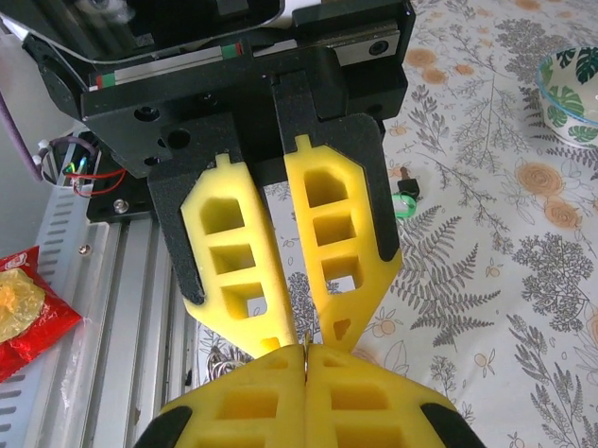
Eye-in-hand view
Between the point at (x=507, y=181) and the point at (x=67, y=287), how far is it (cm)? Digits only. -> 40.7
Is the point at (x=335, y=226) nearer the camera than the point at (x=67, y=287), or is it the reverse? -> point at (x=335, y=226)
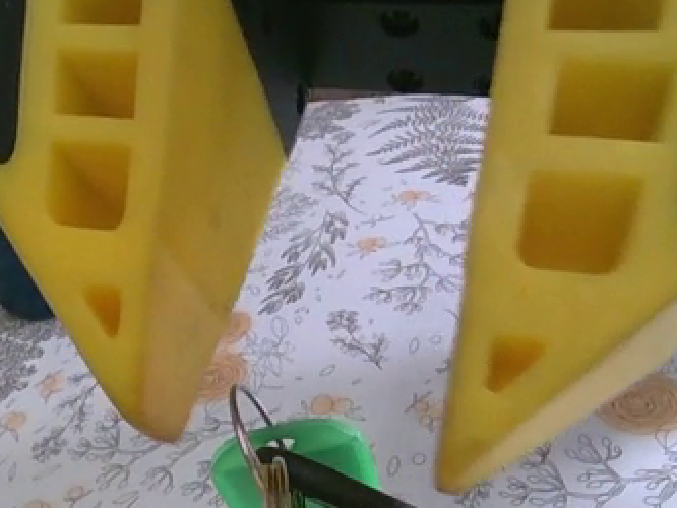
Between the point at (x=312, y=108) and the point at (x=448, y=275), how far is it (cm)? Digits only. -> 27.6
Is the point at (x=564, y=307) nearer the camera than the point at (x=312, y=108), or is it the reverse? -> point at (x=564, y=307)
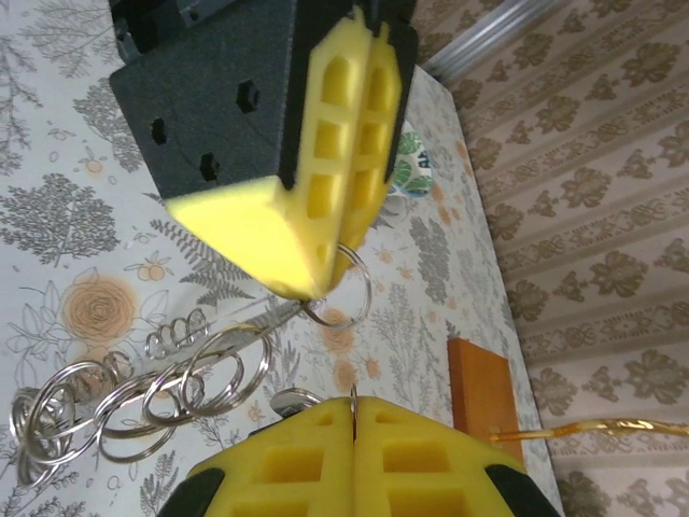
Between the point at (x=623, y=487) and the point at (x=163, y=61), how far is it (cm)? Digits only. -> 69.4
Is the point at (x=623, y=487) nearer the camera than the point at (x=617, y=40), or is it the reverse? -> point at (x=623, y=487)
